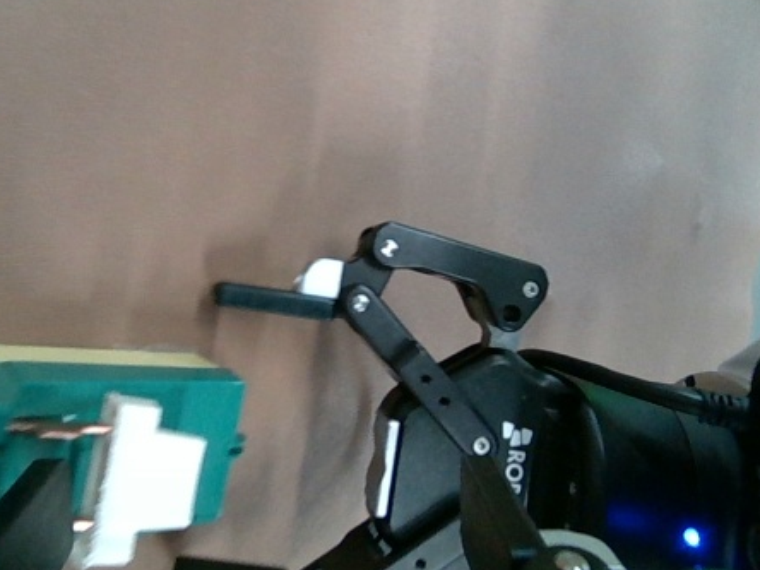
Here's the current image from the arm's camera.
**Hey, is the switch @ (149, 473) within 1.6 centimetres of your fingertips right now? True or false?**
false

